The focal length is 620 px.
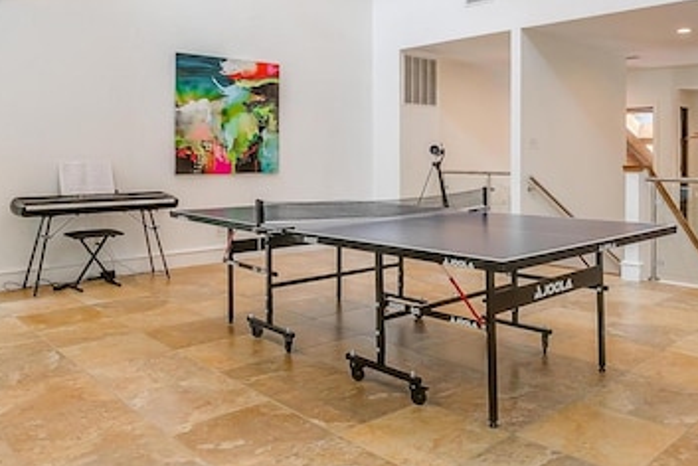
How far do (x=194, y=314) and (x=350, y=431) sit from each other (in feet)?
7.98

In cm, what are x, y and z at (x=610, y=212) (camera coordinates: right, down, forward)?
(351, -29, 801)

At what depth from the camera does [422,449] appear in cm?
271

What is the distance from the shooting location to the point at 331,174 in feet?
26.3

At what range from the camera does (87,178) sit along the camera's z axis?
6.07 meters

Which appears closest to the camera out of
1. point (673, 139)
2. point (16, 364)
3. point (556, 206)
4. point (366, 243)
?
point (366, 243)

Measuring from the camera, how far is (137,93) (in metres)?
6.40

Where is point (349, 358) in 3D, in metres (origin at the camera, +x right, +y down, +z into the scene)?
(0.01, 0.68, 3.53)

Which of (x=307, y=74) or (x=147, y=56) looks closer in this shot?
(x=147, y=56)

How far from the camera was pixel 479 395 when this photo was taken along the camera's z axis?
10.7 ft

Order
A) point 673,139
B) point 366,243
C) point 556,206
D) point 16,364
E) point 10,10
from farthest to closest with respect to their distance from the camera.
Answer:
point 673,139, point 556,206, point 10,10, point 16,364, point 366,243

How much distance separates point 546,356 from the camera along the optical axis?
3.80 meters

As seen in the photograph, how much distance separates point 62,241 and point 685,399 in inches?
217

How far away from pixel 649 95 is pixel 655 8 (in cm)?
534

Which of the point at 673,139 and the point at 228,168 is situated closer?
the point at 228,168

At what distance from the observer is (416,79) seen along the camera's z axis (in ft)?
26.8

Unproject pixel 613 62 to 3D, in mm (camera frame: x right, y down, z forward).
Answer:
(3537, -2278, 7752)

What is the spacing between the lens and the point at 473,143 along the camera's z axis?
357 inches

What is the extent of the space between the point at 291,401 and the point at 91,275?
386cm

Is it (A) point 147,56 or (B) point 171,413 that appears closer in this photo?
(B) point 171,413

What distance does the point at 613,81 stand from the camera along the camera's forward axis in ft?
25.4

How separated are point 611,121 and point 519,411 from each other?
19.6 feet

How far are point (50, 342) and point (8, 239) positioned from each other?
2.07 metres
